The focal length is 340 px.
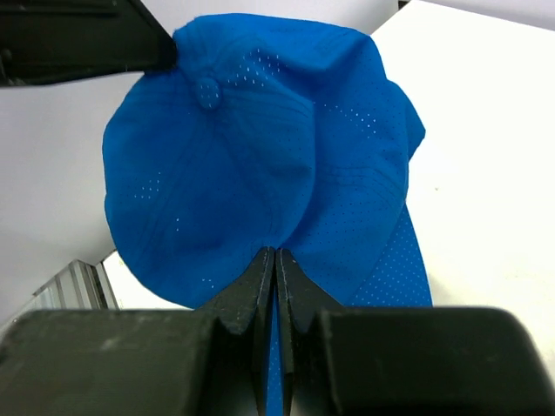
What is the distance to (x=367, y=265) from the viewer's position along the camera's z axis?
0.552ft

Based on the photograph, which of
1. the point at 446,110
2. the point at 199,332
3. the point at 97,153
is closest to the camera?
the point at 199,332

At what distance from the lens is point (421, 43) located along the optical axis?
0.537m

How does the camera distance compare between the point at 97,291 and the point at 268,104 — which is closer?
the point at 268,104

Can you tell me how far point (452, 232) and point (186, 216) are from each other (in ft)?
1.017

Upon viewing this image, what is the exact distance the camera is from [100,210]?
546 mm

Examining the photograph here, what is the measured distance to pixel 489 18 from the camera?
0.511m

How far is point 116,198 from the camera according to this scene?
0.168 meters

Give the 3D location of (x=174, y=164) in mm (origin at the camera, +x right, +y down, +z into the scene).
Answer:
(-50, -21, 166)

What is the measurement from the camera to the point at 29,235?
1.660ft

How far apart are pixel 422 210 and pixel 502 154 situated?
4.47 inches

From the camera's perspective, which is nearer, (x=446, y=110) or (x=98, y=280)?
(x=446, y=110)

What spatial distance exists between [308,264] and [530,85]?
0.448 meters

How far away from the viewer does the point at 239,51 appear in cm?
15.1

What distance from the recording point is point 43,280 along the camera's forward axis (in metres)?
0.565

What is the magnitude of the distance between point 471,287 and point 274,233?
0.892ft

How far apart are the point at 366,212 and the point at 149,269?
0.375ft

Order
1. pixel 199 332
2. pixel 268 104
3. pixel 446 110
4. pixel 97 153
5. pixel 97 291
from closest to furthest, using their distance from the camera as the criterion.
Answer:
pixel 199 332
pixel 268 104
pixel 446 110
pixel 97 153
pixel 97 291

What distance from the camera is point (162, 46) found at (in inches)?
6.11

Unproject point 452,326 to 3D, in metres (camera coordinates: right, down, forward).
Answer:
(0.017, 0.011, 0.032)

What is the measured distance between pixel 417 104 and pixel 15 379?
524 millimetres

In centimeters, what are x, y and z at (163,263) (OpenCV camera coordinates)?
(-5.9, 2.9, 17.7)

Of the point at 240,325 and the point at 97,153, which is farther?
the point at 97,153
